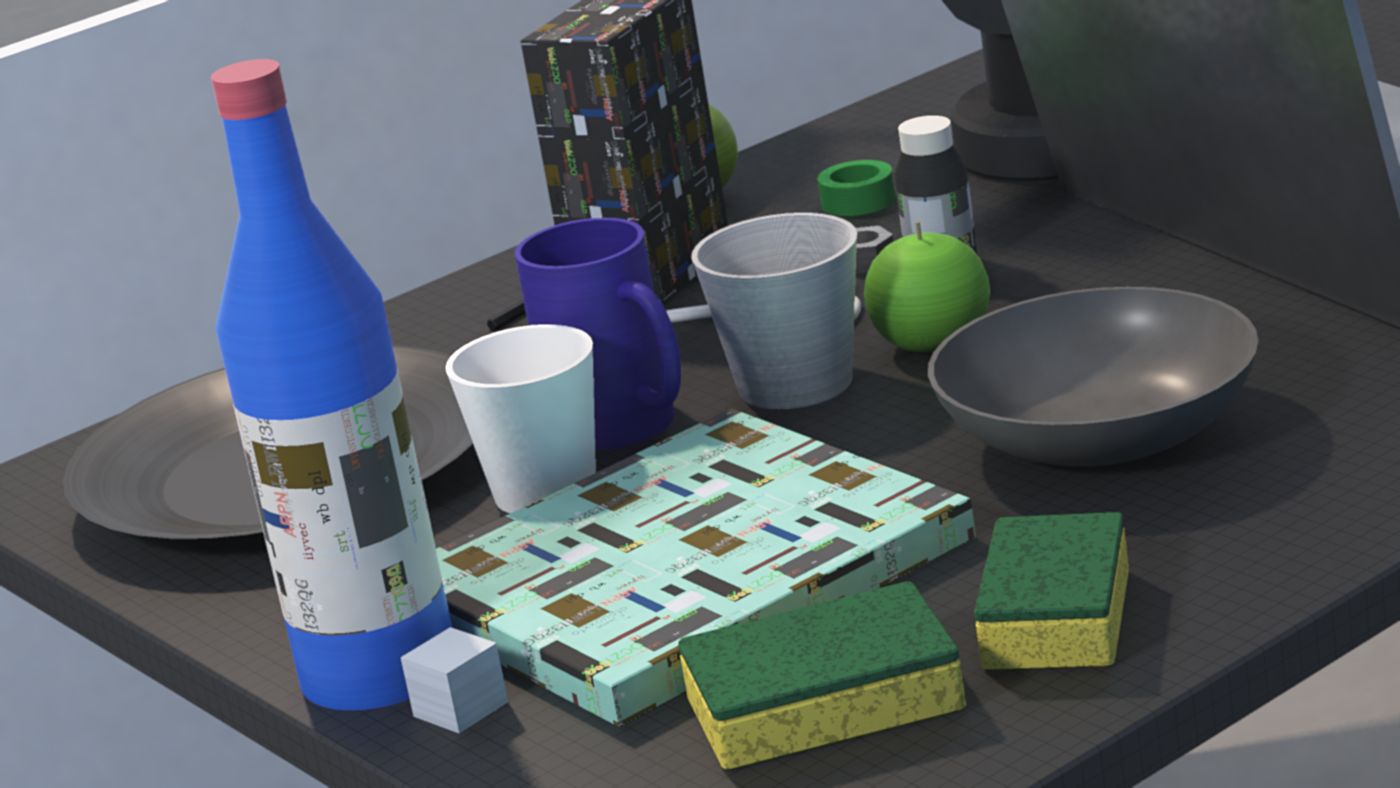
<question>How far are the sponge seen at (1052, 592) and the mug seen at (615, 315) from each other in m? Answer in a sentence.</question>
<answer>The mug seen at (615, 315) lies at a distance from the sponge seen at (1052, 592) of about 0.35 m.</answer>
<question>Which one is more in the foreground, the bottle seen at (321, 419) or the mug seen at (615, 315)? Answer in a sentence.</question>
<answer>In this photo, of the bottle seen at (321, 419) and the mug seen at (615, 315), the one closer to the camera is the bottle.</answer>
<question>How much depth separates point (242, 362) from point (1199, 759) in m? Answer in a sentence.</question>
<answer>The additional distance from the camera to point (1199, 759), beyond point (242, 362), is 1.52 m.</answer>
